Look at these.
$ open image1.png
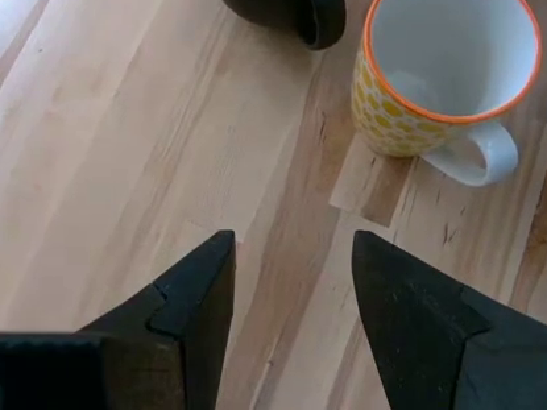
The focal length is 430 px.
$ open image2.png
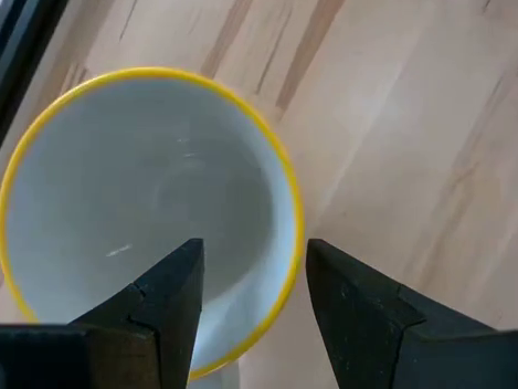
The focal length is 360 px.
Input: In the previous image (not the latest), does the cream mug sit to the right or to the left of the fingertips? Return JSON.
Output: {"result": "right"}
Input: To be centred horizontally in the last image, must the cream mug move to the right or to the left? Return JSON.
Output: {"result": "right"}
